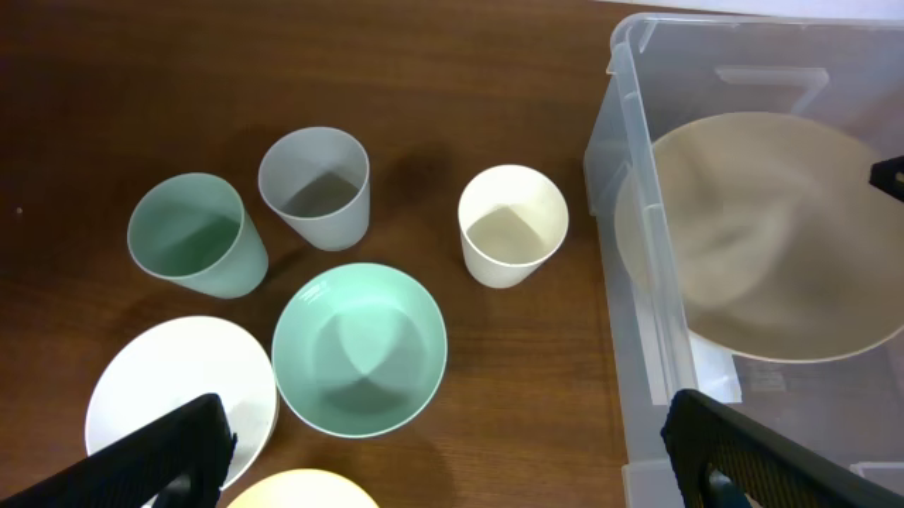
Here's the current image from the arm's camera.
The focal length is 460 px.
For the fingertips to be even with the white plate at pixel (195, 357), the arm must advance 19.6 cm.
The lateral move that lines the hand up with the grey cup at pixel (315, 164) is 11.1 cm to the left.
The along-axis distance from the fingertips to the green bowl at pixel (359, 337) works out to 22.6 cm.
The forward offset of the grey cup at pixel (315, 164) from the gripper's fingertips along the gripper's pointing direction is 29.2 cm.
The forward offset of the green cup at pixel (195, 246) from the gripper's fingertips along the gripper's pointing direction is 26.0 cm.
The left/right gap between the gripper fingers and the white plate at pixel (195, 357) measures 18.9 cm to the left.
